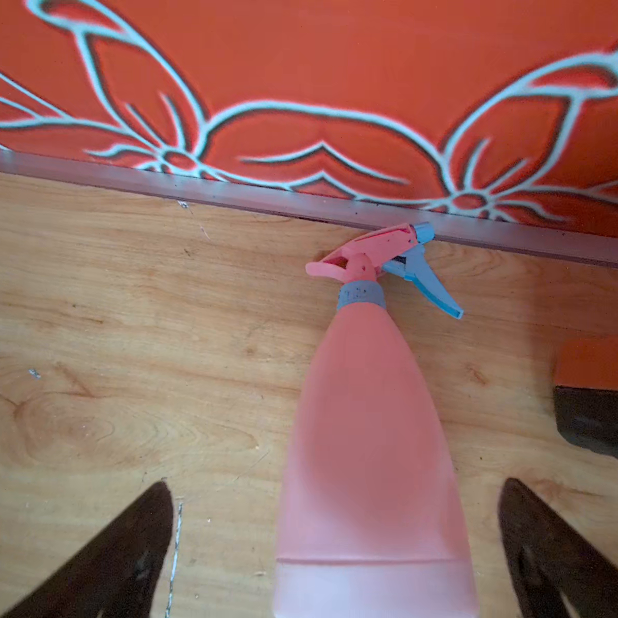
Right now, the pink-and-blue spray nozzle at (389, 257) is 0.161 m from the gripper tips.
